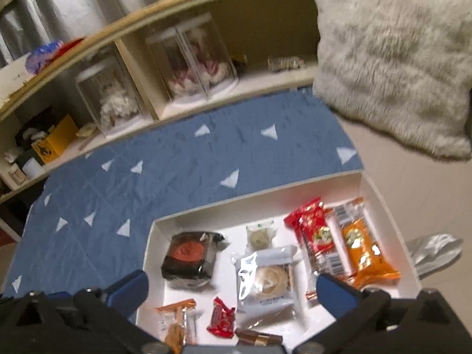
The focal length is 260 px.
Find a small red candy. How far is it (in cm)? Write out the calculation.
Position in the image: (222, 317)
Edges: (211, 315), (234, 321)
Size in pixels = sqrt((234 - 211)^2 + (321 - 315)^2) = 24 px
Actual size ≈ 2.9 cm
Depth = focal length * actual size / size in pixels = 260 * 2.9 / 24 = 31.4 cm
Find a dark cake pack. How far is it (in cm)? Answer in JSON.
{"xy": [191, 255], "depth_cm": 34.8}
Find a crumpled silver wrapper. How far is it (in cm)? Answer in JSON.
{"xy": [437, 250], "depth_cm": 27.4}
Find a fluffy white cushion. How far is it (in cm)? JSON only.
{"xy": [399, 56], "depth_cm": 30.9}
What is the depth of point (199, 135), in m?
0.550
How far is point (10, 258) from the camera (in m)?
0.965
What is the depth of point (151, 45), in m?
0.554
